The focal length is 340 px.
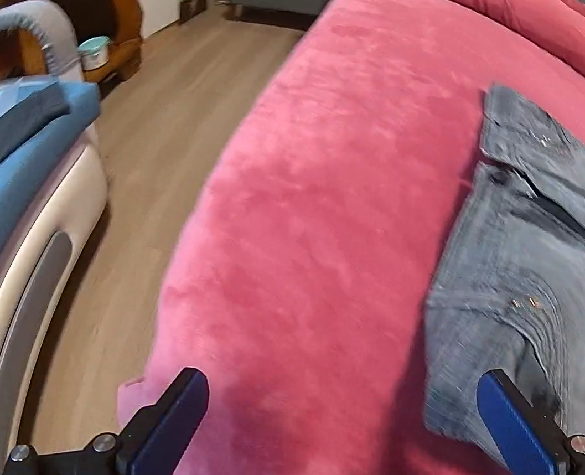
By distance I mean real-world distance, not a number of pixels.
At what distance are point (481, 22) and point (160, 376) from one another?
34.52 inches

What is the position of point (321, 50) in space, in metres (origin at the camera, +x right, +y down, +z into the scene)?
(0.027, -0.224, 0.361)

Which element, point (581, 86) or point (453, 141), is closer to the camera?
point (453, 141)

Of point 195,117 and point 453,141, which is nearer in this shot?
point 453,141

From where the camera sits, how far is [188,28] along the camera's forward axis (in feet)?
4.471

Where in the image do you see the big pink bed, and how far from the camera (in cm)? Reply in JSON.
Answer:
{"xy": [323, 197], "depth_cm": 21.7}

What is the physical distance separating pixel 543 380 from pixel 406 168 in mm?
176

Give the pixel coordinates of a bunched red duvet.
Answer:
(539, 3)

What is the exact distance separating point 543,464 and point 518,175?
236 millimetres

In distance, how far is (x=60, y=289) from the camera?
1.727 feet

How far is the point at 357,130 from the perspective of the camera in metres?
0.264

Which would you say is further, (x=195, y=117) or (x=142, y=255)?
(x=195, y=117)

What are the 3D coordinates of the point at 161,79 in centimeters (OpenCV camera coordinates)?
(-48.7, -57.7, 108.3)

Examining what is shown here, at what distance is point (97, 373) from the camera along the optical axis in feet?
1.751

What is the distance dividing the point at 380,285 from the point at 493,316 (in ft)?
0.213

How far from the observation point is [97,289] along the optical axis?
0.628 m

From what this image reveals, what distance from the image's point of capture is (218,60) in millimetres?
1189

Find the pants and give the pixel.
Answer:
(555,263)

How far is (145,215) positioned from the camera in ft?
2.436

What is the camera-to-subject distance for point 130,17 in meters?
0.921
